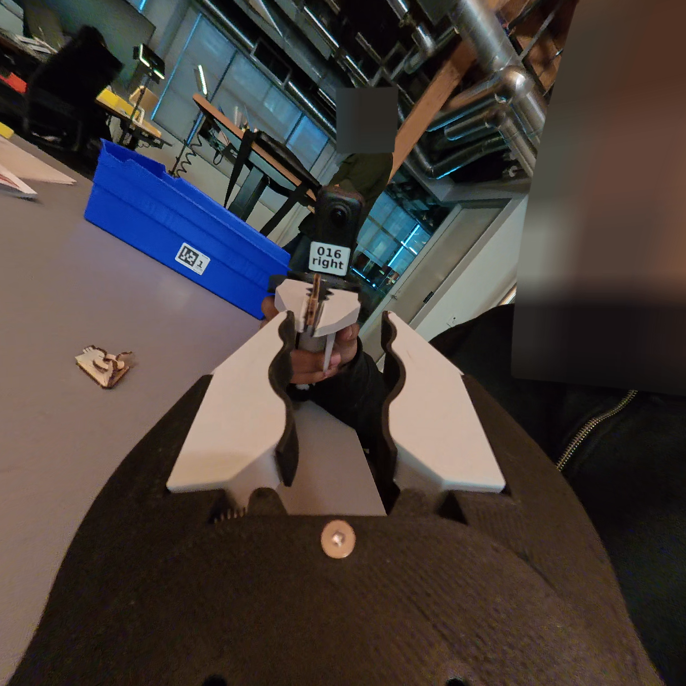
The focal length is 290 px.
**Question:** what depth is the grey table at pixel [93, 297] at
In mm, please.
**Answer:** 263

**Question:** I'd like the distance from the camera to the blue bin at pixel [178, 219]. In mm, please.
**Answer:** 394

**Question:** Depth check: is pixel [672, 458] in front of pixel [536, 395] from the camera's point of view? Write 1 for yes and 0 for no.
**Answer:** 1

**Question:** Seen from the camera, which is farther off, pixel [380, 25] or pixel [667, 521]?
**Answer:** pixel [380, 25]

